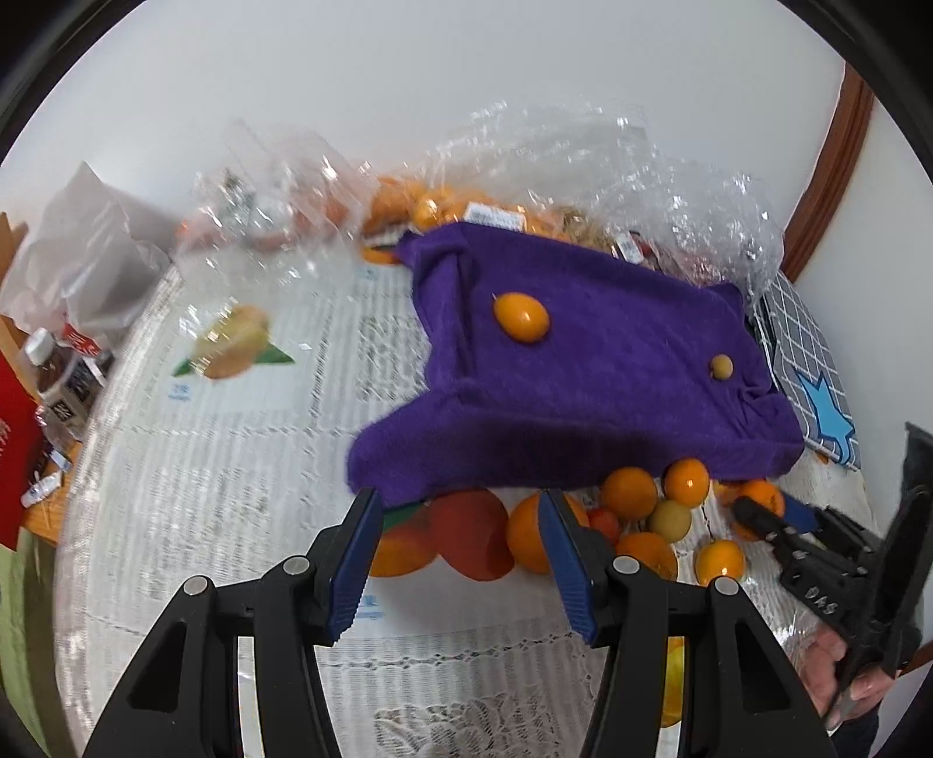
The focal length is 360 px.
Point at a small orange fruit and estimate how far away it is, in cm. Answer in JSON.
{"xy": [521, 318], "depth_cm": 23.0}
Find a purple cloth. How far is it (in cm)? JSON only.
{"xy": [589, 374], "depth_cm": 24.3}
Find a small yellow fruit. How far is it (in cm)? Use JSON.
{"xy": [722, 366], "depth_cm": 26.7}
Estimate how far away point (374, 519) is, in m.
0.10
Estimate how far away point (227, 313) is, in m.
0.21
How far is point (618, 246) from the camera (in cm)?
33.0
